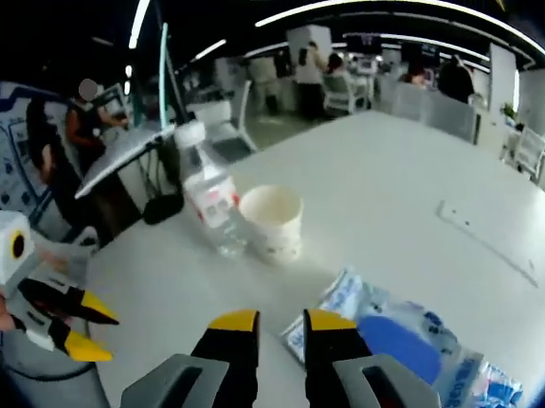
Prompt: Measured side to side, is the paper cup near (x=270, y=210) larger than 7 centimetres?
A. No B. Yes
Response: A

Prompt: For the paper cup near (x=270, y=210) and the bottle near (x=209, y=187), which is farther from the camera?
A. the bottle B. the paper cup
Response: B

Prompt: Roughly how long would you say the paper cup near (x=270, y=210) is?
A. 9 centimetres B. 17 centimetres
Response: A

